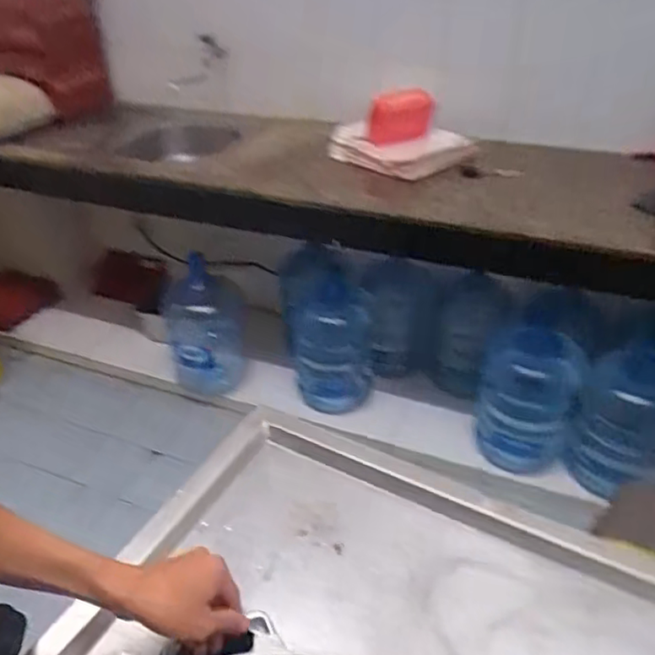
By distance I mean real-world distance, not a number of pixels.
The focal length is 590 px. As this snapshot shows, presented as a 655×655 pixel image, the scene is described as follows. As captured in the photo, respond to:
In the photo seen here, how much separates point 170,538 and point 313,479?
0.184m

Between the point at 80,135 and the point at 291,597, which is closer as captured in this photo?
the point at 291,597

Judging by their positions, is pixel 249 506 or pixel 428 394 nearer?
pixel 249 506

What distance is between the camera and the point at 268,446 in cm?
78.0

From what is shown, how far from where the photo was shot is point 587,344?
60.90 inches

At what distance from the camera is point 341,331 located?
183.7cm

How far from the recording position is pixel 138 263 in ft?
7.641

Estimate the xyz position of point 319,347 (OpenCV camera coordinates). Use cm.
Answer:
(-2.6, 6.4, 189.0)

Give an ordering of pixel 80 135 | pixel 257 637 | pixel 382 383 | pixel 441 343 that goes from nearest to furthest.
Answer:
pixel 257 637, pixel 80 135, pixel 441 343, pixel 382 383

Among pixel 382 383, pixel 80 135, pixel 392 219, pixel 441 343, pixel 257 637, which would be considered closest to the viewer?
pixel 257 637

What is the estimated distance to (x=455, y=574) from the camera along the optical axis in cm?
64.7

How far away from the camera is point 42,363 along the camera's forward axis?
6.943 feet

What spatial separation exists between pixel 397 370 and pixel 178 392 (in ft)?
2.509

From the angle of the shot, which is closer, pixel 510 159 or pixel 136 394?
pixel 510 159

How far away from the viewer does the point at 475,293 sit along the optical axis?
1697 millimetres

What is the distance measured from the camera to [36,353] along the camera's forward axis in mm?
2145

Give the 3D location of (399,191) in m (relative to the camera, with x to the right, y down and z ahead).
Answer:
(0.180, -0.340, 1.464)

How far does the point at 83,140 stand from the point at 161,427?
3.064 ft

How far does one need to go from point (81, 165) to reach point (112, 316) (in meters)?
0.893

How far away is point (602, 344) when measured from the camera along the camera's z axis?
59.67 inches

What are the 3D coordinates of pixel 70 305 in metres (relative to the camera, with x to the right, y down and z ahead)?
(-1.092, -0.091, 2.497)

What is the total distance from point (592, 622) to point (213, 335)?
158.3 centimetres

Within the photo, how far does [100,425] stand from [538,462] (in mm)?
1413
